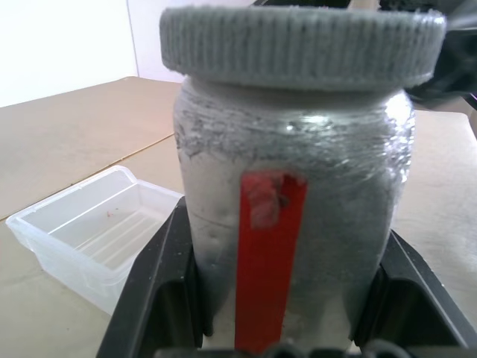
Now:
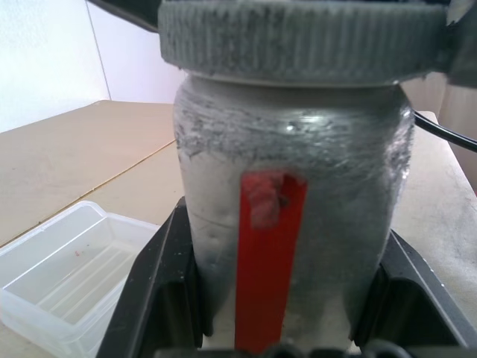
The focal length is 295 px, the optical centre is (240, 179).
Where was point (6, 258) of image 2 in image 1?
[47, 209]
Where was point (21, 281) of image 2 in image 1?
[58, 233]
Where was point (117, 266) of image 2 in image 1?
[144, 230]
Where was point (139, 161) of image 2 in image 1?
[166, 137]
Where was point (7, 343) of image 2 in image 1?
[45, 285]
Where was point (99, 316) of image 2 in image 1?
hidden
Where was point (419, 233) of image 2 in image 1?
[442, 228]
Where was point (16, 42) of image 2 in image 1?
[54, 12]
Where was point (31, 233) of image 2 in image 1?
[69, 190]
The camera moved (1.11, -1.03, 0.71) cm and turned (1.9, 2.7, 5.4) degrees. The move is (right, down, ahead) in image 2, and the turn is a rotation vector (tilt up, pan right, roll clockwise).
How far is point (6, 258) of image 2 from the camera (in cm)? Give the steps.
Match in image 1: (47, 209)
Lens distortion: too large to triangulate
Estimated depth: about 18.7 cm
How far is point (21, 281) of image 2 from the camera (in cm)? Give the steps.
Match in image 1: (58, 233)
Lens distortion: too large to triangulate
Estimated depth: about 19.5 cm
